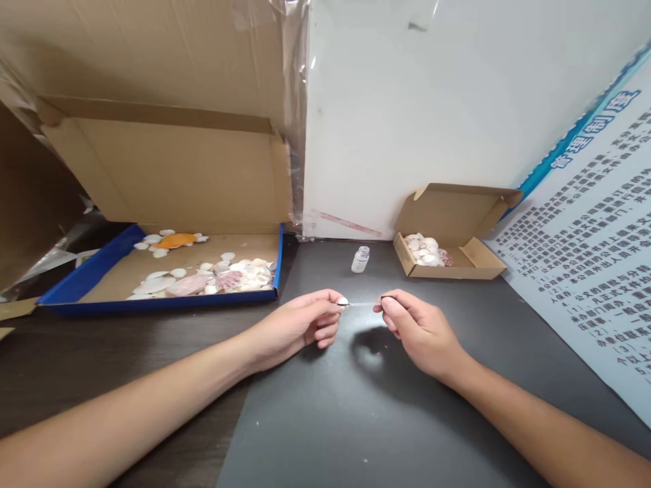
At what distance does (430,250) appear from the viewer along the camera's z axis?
34.6 centimetres

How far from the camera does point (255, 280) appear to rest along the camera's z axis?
0.320 metres

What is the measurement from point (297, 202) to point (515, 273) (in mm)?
437

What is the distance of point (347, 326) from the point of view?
28.7 cm

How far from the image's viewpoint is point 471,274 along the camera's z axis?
370 millimetres

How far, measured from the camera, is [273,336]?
0.682 feet

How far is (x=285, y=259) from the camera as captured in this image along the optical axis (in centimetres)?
40.2

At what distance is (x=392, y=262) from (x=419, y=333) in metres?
0.233

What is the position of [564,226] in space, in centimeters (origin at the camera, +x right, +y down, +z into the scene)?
(36.6, -3.6, 29.6)

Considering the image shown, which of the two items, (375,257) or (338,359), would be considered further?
(375,257)

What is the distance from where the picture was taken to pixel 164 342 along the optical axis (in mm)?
271

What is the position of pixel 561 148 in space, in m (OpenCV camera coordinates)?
(0.376, -0.202, 0.306)

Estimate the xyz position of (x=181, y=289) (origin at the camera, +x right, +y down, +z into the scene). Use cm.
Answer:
(-19.3, 8.1, 30.6)

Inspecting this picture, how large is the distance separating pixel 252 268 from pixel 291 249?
4.30 inches

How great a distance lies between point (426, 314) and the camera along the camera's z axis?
0.216 meters

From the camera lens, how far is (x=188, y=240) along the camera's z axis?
427 mm

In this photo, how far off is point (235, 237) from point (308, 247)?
0.512 feet

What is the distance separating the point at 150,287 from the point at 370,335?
1.063 feet

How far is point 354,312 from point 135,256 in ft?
1.283
